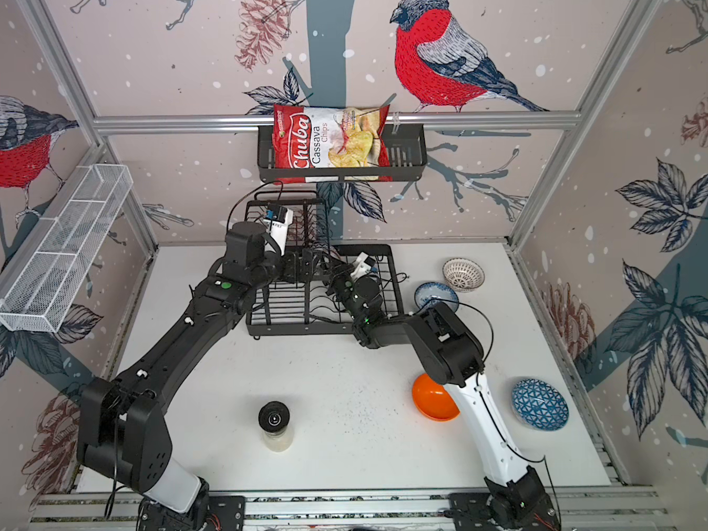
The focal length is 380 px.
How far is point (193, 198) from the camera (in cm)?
117.1
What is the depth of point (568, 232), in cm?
102.5
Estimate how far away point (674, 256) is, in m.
0.72
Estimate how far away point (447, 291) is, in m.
1.06
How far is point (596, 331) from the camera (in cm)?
93.9
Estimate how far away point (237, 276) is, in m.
0.64
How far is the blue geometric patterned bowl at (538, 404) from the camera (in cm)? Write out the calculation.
Edges: (524, 419), (553, 389)
Actual size ≈ 9.5 cm
Apparent size = √((553 - 524)² + (419 - 389)²) = 42 px
Distance from the camera = focal length × actual size / apparent size = 380 × 9.5 / 42 = 86.0 cm
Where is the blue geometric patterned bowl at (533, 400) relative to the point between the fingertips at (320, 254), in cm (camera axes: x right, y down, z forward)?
49.2, 34.7, -13.3
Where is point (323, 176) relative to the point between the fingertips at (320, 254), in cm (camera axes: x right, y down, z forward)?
0.5, -18.4, -9.3
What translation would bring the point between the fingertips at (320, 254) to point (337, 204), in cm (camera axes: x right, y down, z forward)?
5.6, -16.6, 17.7
